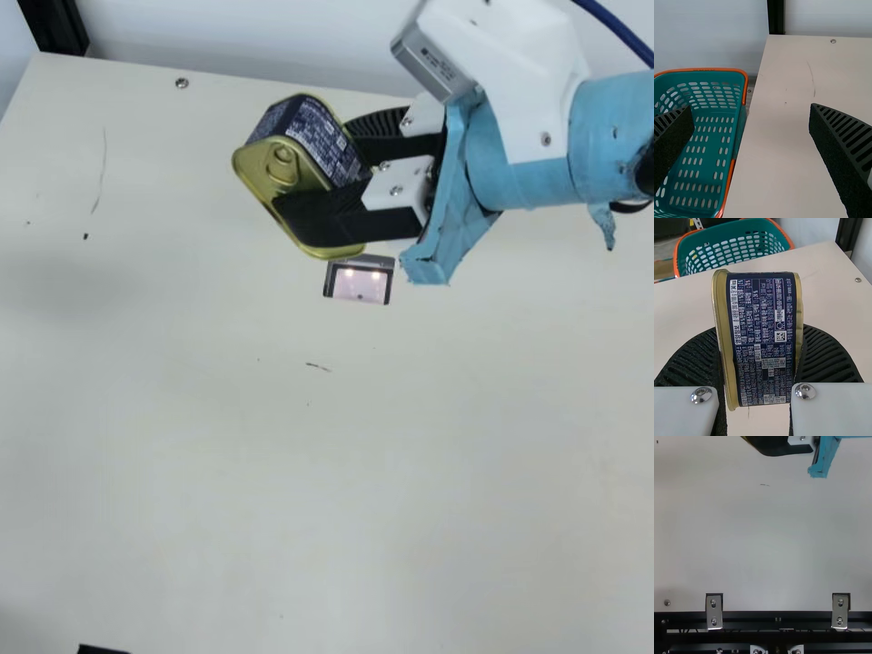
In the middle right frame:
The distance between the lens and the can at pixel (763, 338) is 0.097m.
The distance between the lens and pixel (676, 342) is 0.383m.
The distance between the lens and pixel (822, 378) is 0.076m.
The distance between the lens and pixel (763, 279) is 0.090m.
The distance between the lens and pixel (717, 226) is 0.670m.
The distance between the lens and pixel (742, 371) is 0.102m.
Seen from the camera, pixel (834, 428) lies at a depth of 0.051m.
